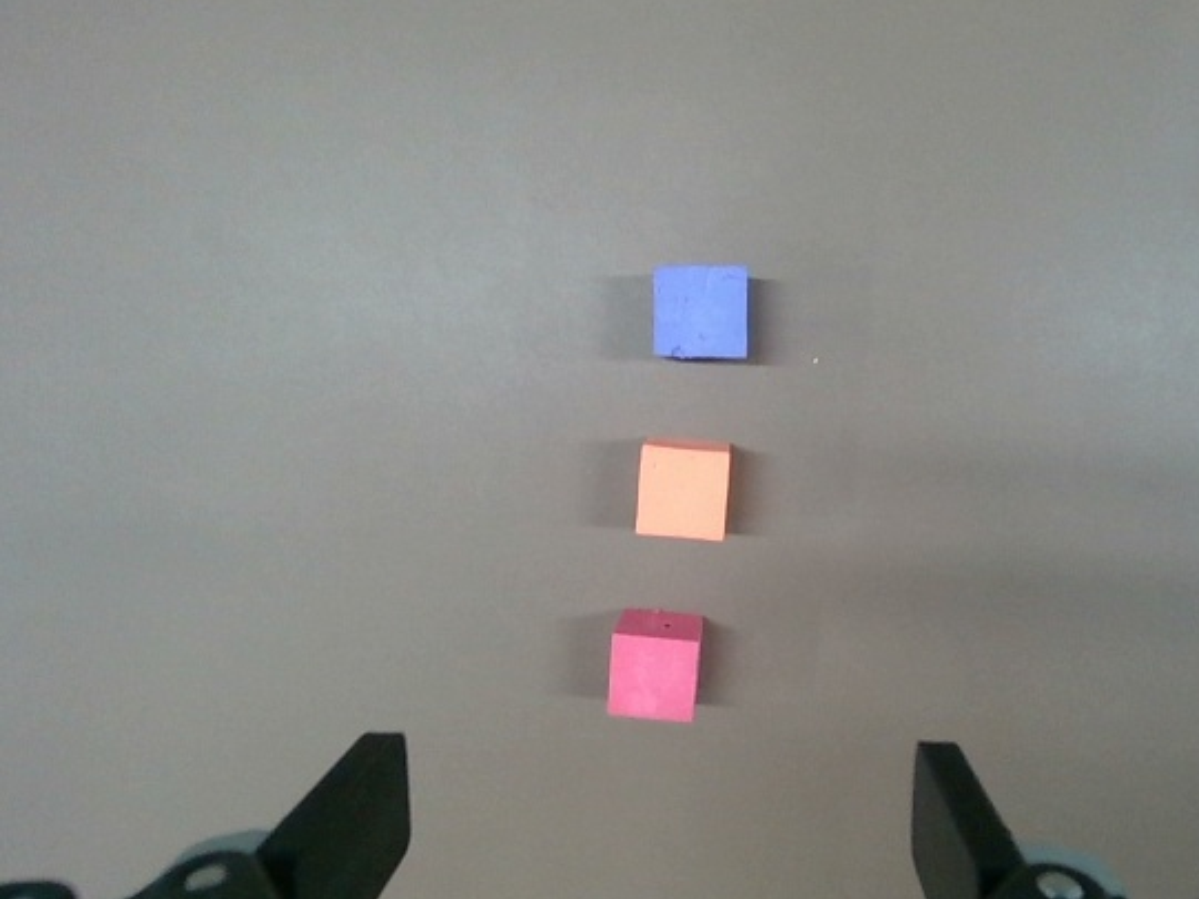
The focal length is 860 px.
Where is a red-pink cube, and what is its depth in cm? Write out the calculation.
Position in the image: (652, 643)
Opposite edges: (648, 719), (660, 611)
Span in the image = √((660 - 648)² + (719 - 611)²) = 109 px
Real span ≈ 7.8 cm
Distance = focal length · real span / span in the image = 860 · 7.8 / 109 = 61.5 cm
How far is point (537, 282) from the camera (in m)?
0.621
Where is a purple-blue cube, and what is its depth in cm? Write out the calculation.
Position in the image: (701, 300)
Opposite edges: (654, 311), (747, 311)
Span in the image = 747 - 654 = 93 px
Real span ≈ 6.1 cm
Distance = focal length · real span / span in the image = 860 · 6.1 / 93 = 56.4 cm
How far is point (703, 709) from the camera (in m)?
0.657
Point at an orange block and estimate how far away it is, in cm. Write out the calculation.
Position in the image: (681, 472)
Opposite edges: (680, 535), (687, 440)
Span in the image = √((687 - 680)² + (535 - 440)²) = 95 px
Real span ≈ 6.4 cm
Distance = focal length · real span / span in the image = 860 · 6.4 / 95 = 57.9 cm
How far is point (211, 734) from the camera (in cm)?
67.0
